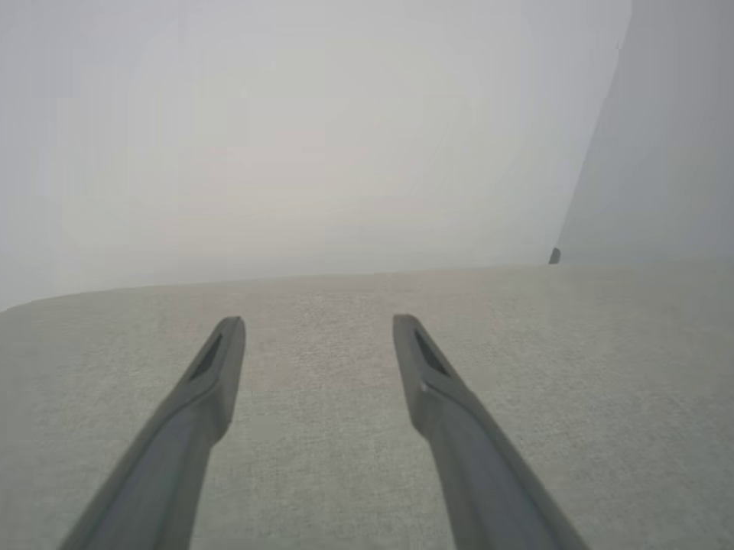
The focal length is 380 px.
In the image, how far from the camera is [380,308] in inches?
14.49

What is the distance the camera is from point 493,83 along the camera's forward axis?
1.934 feet

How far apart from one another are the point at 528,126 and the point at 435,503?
61.0 centimetres

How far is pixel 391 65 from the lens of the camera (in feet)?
1.783

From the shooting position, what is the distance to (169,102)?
0.500 metres

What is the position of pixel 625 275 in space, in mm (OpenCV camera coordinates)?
(305, 0, 471)

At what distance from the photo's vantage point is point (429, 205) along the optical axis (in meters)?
0.668

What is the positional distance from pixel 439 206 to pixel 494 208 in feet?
0.345

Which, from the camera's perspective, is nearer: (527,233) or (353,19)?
(353,19)

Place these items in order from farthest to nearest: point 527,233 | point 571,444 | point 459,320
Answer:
point 527,233, point 459,320, point 571,444

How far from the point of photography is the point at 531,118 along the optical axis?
0.630 meters

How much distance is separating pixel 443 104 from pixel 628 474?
52.6cm

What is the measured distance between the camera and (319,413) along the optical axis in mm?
253

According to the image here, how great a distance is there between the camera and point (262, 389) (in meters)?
0.268

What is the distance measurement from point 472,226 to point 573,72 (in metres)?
0.285

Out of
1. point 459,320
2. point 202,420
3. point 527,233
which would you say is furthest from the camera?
point 527,233

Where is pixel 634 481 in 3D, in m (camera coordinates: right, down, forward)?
(0.155, 0.120, 0.231)

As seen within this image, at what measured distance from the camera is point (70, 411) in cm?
24.4

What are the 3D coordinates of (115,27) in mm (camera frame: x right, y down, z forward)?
(-333, -331, 440)

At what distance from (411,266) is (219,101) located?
434 millimetres

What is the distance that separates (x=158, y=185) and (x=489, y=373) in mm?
540

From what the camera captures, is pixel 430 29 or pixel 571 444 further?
pixel 430 29

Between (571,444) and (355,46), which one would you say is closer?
(571,444)
